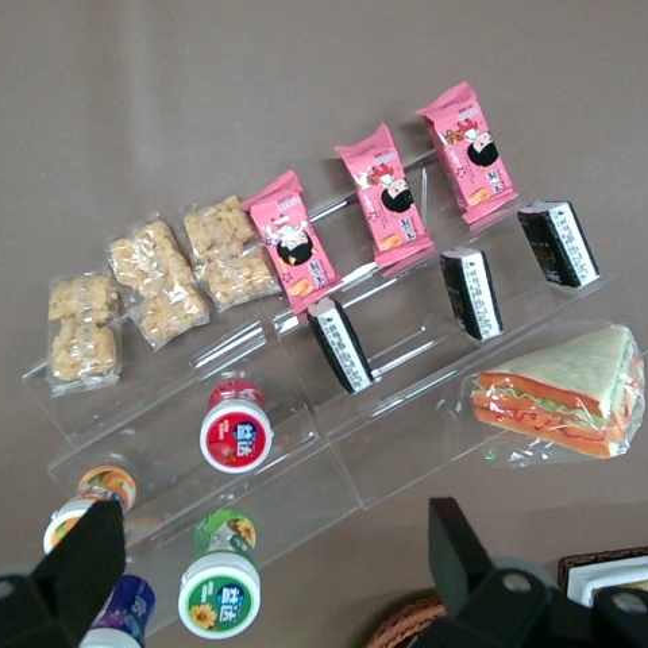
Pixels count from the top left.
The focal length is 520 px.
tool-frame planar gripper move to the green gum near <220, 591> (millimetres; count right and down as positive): [-54, 149]
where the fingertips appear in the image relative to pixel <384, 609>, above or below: above
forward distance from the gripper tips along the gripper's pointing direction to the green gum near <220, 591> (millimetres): 174
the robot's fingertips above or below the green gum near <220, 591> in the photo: above
